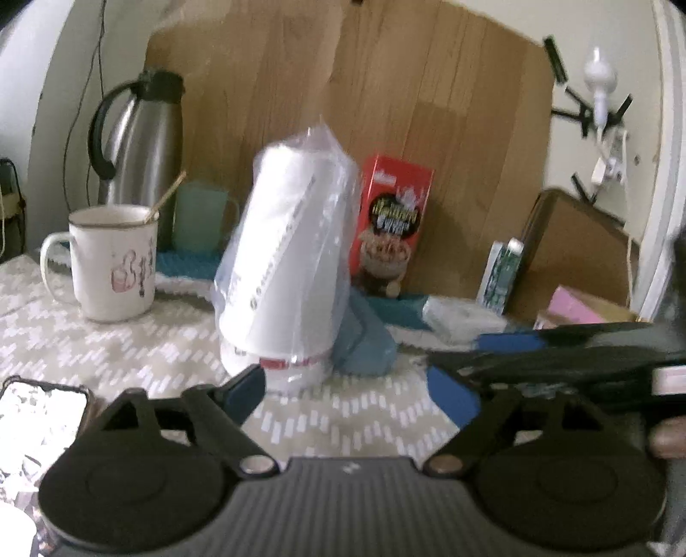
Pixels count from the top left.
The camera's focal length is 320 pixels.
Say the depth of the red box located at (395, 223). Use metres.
It's about 0.396 metres away.
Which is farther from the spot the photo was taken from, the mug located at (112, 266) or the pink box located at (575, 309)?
It's the pink box.
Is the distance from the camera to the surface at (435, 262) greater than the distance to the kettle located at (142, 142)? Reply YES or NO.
YES
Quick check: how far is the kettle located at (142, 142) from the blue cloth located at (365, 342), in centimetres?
~37.2 centimetres
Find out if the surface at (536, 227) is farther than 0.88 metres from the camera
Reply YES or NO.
NO
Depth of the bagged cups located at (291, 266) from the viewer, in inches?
Close to 6.8 inches.
